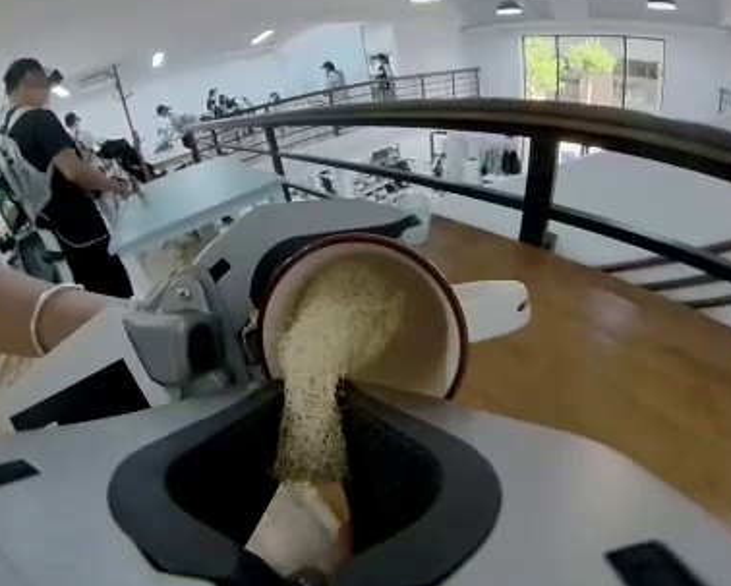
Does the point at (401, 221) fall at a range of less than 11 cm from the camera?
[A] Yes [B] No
[B]
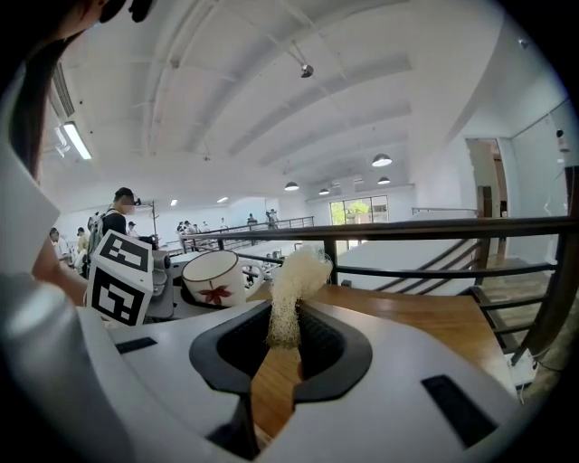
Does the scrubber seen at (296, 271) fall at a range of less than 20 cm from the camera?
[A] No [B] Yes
[B]
